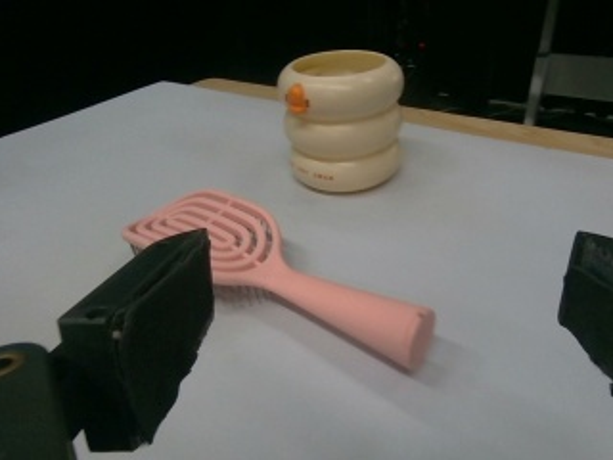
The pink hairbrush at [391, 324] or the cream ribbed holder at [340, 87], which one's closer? the pink hairbrush
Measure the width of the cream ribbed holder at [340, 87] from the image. ~9.6 cm
